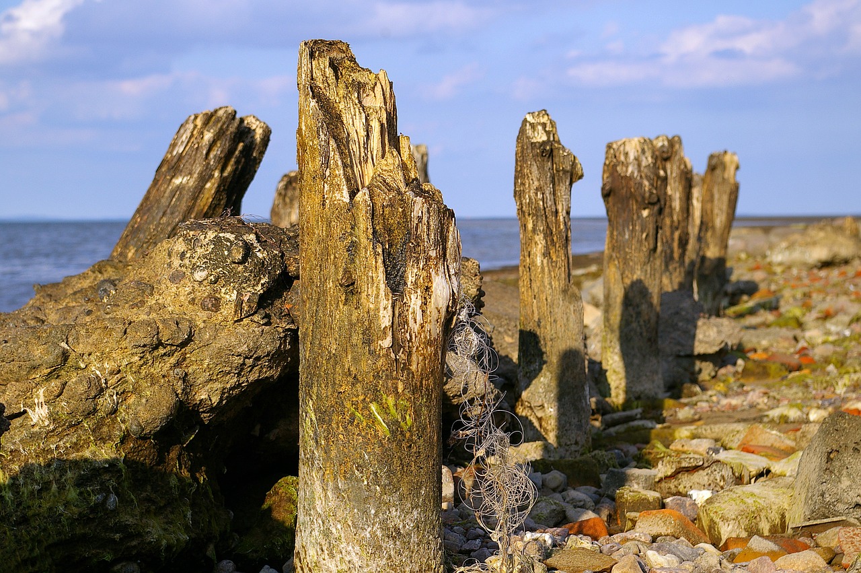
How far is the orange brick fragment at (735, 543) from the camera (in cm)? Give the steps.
Opposite edges: (719, 549), (750, 538)
Actual span ≈ 27.0 cm
Span in pixels = √((750 − 719)² + (549 − 538)²) = 33 px
Focal length ≈ 760 px
Distance = focal length × actual span / span in pixels = 760 × 27.0 / 33 = 621.8 cm
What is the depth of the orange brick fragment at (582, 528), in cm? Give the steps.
Opposite edges: (562, 527), (608, 534)
Actual span ≈ 39.7 cm
Span in pixels = √((608 − 562)² + (534 − 527)²) = 47 px
Distance = focal length × actual span / span in pixels = 760 × 39.7 / 47 = 642.0 cm
